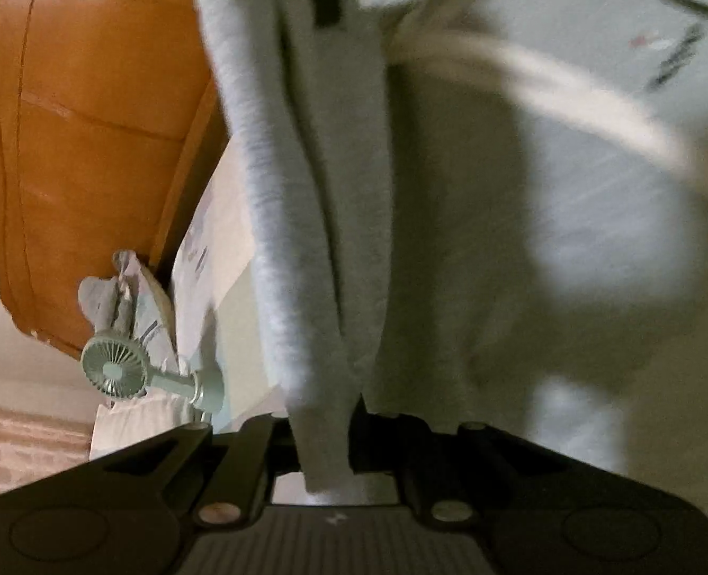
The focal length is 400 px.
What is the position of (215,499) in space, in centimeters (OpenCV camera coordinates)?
(-2.4, 3.8, 6.0)

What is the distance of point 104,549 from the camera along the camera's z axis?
0.039m

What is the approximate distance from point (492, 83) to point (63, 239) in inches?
39.47

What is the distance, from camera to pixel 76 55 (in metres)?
0.450

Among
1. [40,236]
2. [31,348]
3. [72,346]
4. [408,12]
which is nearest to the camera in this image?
[408,12]

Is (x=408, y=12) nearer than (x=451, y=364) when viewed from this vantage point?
No

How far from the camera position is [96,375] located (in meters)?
0.448

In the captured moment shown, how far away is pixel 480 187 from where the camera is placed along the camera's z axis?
18.7cm

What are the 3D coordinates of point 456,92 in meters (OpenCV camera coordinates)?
(0.060, -0.111, 0.201)

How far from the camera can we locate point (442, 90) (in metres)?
0.208

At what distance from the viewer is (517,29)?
170 mm

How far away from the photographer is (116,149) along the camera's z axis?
62.1 cm

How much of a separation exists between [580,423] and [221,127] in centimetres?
68.0

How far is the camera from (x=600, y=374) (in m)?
0.132

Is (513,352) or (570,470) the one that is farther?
(513,352)

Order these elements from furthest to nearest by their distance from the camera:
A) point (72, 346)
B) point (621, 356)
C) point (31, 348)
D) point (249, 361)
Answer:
point (31, 348), point (72, 346), point (249, 361), point (621, 356)

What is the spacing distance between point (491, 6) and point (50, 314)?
1447 mm

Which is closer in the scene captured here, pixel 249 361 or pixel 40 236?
pixel 249 361

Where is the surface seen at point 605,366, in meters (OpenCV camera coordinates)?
(0.100, 0.030, 0.131)

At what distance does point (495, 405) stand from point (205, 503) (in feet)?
0.477

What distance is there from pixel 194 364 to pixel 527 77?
0.648 m

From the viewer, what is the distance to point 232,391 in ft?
1.540

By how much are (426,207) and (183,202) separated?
0.680 meters
